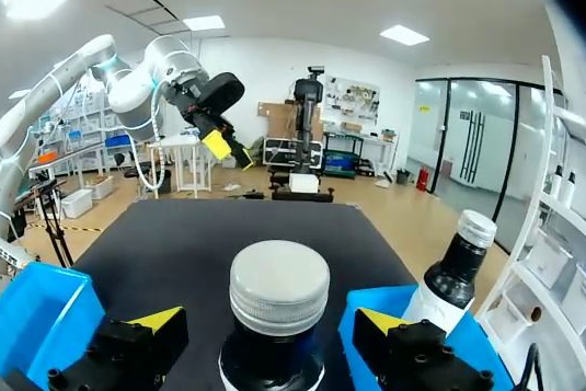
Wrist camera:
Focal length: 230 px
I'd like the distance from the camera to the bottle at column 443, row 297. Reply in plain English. The bottle at column 443, row 297 lies at roughly 0.166 m from the camera.
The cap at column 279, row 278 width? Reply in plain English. A grasp on the cap at column 279, row 278 requires a jaw opening of about 0.036 m.
